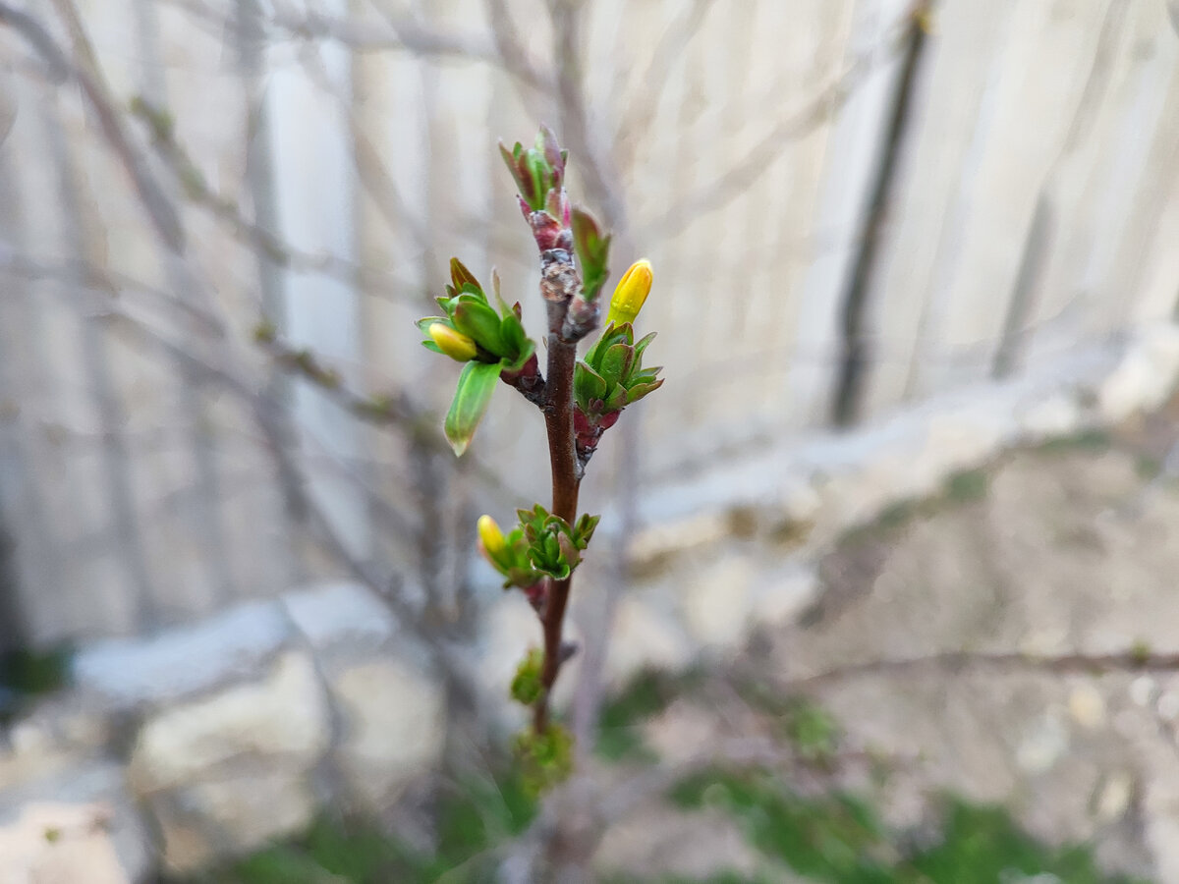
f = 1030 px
As the crow flies, the reddish-brown branch located at column 561, row 491 to the bud cluster located at column 613, row 365 is 3.1cm.
The depth of the green leaf located at column 470, row 403 is 18.7cm.
The reddish-brown branch located at column 561, row 491 is at a depth of 21.7cm.
In camera coordinates, the bud cluster located at column 613, row 365 has a depth of 20.3cm.
The surface at column 490, row 321 is at a depth of 19.0cm.
Taking depth into account, the surface at column 571, row 322 and the green leaf located at column 470, row 403 are 2.4cm apart.
